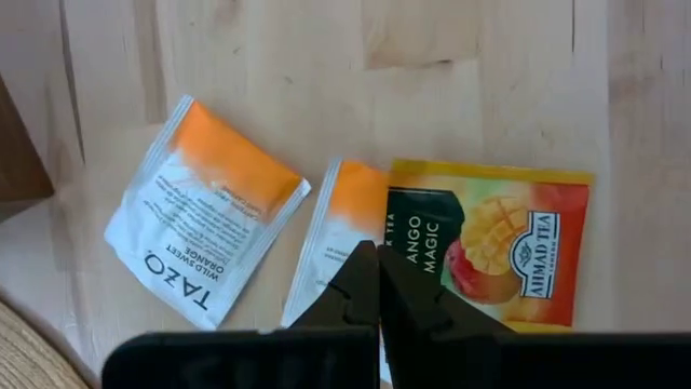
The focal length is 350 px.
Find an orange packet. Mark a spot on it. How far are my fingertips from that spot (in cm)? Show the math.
Where the fingertips would meet: pixel (380, 258), depth ≈ 11.0 cm
Orange packet: pixel (486, 222), depth ≈ 13.4 cm
Ahead = object depth - fingertip depth = 13.4 - 11.0 = 2.4 cm
Right of the fingertips ≈ 4.3 cm
Down from the fingertips ≈ -1.0 cm
Distance = √(ahead² + right² + down²) = √(2.4² + 4.3² + (-1.0)²) = 5.0 cm
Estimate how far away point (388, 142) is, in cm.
14.2
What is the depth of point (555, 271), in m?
0.134
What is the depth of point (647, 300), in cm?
13.4
